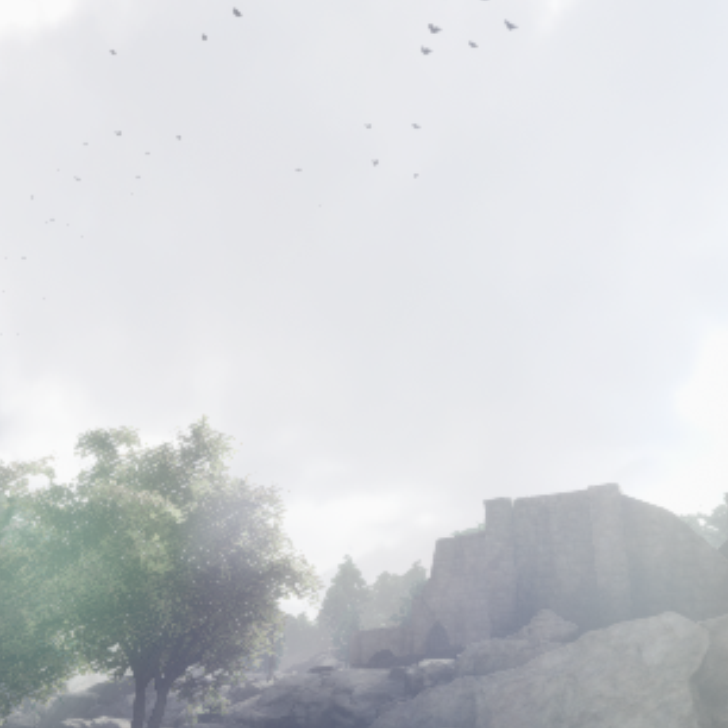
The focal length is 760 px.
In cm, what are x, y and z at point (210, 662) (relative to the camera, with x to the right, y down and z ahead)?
(-617, 1224, 2906)

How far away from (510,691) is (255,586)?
1011 cm

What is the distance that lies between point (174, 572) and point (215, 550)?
1585 mm

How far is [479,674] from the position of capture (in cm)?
2844

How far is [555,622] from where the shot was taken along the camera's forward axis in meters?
28.6

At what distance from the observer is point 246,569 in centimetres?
2739

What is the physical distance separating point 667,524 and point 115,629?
21.9 m

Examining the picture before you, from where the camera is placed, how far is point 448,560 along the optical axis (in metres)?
51.1

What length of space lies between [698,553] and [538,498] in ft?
23.0

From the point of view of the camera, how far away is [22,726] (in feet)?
164

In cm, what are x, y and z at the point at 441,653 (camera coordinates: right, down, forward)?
(364, 1389, 3407)

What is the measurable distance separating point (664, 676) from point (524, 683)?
501 cm

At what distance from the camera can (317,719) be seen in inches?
1236

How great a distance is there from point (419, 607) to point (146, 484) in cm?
2958

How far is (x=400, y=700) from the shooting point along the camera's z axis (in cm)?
2969

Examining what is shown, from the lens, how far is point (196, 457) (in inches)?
1092

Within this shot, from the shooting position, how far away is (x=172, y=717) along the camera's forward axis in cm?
3985

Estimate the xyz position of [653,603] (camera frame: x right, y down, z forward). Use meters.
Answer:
(11.67, 9.92, 29.50)
